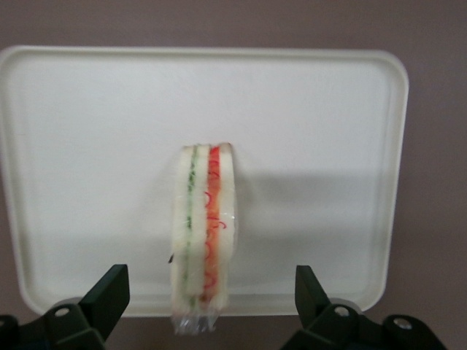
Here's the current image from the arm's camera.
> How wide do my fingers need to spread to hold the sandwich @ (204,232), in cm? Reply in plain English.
The width of the sandwich @ (204,232) is 4.8 centimetres.
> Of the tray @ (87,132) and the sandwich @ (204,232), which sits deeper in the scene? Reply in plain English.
Between the tray @ (87,132) and the sandwich @ (204,232), the greater distance from the camera belongs to the tray.
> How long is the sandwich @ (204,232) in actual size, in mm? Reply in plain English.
The real-world length of the sandwich @ (204,232) comes to approximately 160 millimetres.
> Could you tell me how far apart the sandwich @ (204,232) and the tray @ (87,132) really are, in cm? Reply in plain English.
Straight-line distance, the sandwich @ (204,232) to the tray @ (87,132): 15.4 centimetres.
